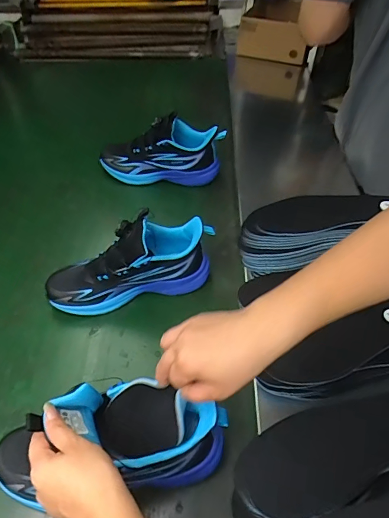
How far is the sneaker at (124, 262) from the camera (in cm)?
59.9
